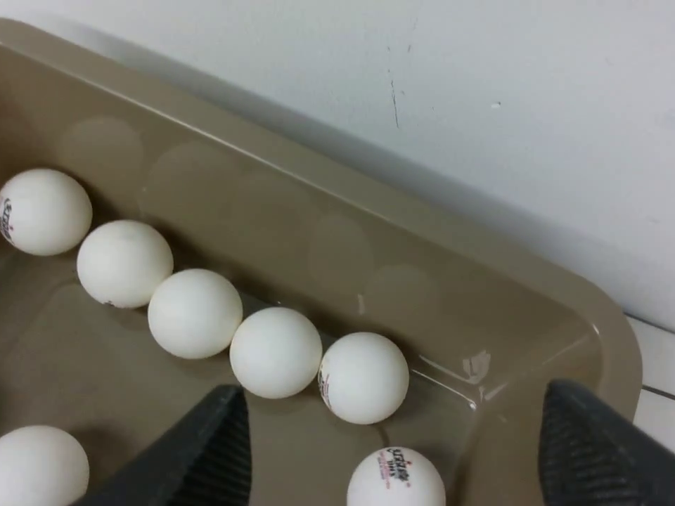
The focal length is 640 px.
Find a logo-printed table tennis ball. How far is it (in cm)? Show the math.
Pixel: (44, 211)
Edges: (26, 171), (60, 252)
Size in the image = sqrt((60 - 26)^2 + (252 - 171)^2) = 88 px
Physical size: about 3.8 cm
Depth = focal length * physical size / size in the image = 640 * 3.8 / 88 = 27.6 cm
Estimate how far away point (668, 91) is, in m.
0.204
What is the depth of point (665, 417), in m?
0.313
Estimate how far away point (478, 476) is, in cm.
27.0
